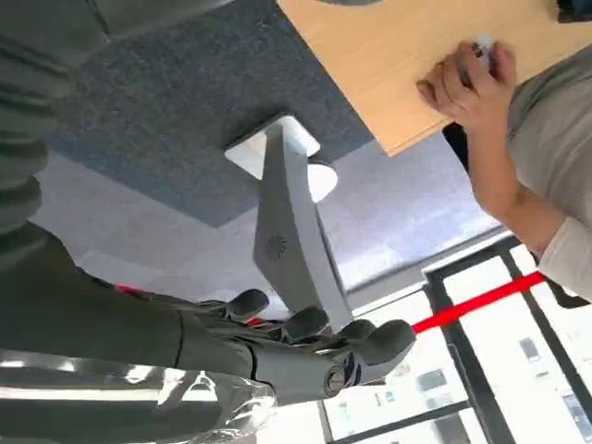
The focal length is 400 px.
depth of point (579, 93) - 0.79 m
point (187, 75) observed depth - 1.32 m
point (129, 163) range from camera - 1.61 m
